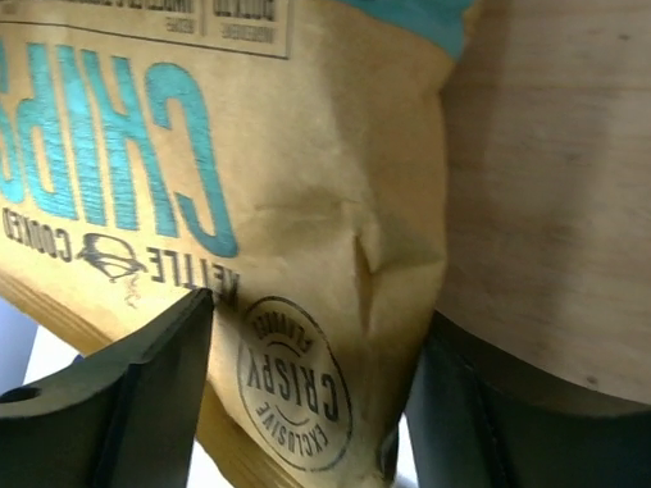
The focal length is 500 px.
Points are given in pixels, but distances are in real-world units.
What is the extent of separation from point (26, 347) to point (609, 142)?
0.80 m

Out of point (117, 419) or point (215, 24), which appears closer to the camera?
point (117, 419)

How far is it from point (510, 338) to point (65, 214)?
5.62 inches

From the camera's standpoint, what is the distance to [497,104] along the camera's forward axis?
0.464ft

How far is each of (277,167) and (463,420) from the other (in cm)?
6.3

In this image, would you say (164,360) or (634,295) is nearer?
(164,360)

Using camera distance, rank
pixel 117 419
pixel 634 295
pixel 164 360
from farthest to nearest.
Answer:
pixel 634 295
pixel 164 360
pixel 117 419

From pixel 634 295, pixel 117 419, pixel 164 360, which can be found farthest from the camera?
pixel 634 295

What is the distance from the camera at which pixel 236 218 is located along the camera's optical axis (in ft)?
0.40

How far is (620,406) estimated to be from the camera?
0.07 meters

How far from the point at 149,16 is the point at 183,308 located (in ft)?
0.24

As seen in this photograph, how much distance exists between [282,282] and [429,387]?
1.54 inches

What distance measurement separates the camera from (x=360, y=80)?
3.86 inches

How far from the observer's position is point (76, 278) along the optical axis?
171 mm

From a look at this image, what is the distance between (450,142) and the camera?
14.9cm

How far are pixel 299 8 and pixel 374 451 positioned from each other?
9.7 centimetres

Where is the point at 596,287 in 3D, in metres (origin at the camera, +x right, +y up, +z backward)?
(0.067, -0.011, -0.127)

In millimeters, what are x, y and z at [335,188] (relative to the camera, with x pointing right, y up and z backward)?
(2, 11, -103)

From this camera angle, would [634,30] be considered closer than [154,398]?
No

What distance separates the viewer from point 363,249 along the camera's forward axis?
102 millimetres

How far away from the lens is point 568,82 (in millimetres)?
132

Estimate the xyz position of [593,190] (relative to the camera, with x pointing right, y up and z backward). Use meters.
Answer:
(0.067, 0.014, -0.128)

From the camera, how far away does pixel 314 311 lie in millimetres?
111
